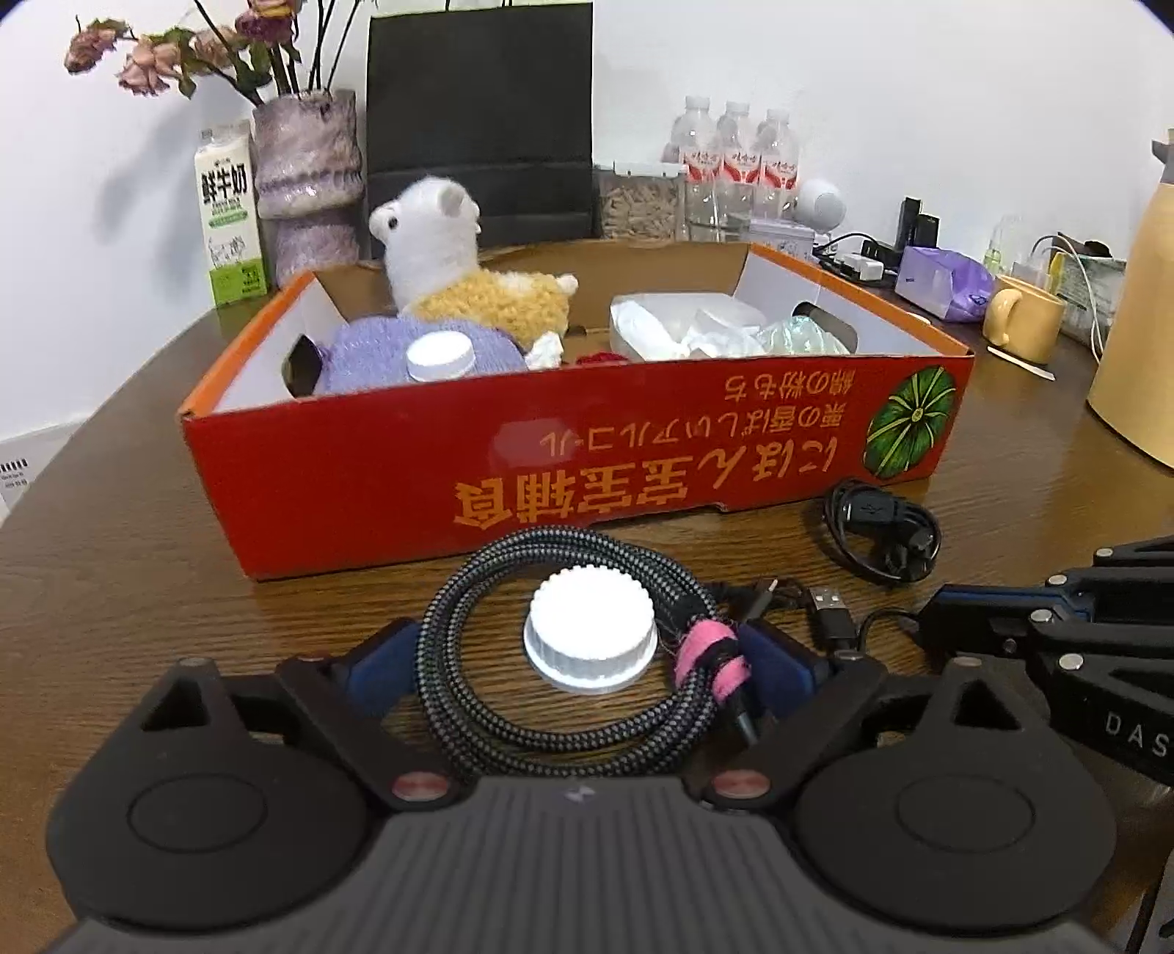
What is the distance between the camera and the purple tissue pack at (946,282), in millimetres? 507 millimetres.
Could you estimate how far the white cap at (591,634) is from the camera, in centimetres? 15.4 centimetres.
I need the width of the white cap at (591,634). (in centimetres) 3.9 centimetres.
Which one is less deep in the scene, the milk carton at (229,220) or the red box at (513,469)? The red box.
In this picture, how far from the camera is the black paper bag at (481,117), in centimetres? 49.6 centimetres.
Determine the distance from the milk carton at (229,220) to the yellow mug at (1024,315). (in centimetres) 92.1 centimetres.
